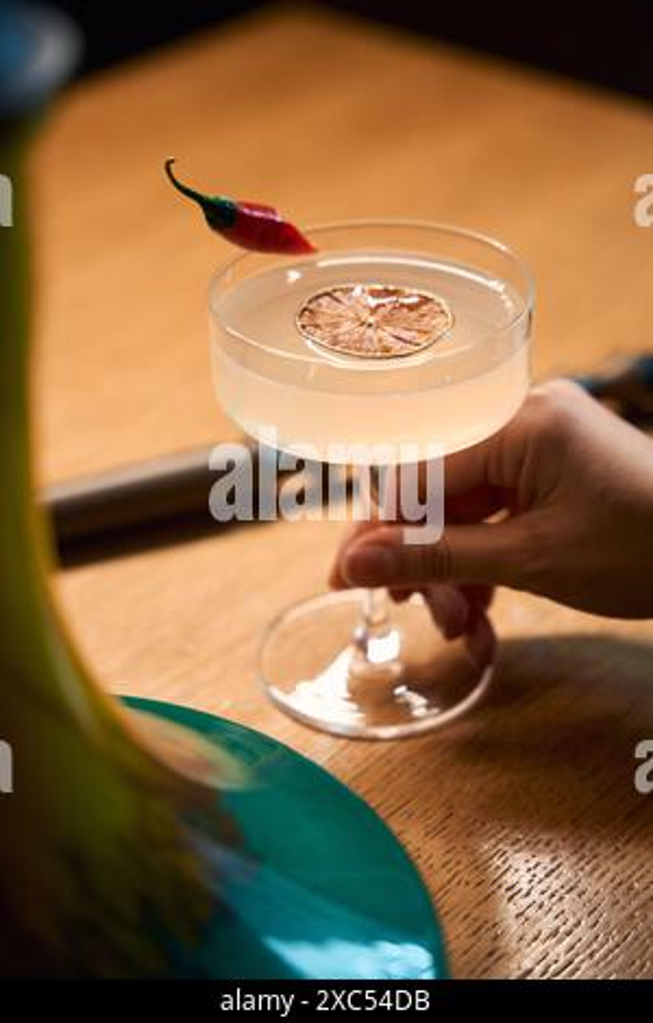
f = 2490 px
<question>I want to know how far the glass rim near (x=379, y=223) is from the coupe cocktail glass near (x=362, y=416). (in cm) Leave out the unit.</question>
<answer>10.3</answer>
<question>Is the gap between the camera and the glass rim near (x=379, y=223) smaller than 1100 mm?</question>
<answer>Yep.</answer>
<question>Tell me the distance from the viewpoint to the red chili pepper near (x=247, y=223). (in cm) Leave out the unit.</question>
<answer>69.8</answer>
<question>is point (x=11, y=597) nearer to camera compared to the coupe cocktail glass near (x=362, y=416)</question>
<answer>Yep.</answer>
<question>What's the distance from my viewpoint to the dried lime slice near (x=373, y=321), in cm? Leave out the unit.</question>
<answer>71.6</answer>
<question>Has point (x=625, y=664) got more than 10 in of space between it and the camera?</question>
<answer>Yep.</answer>
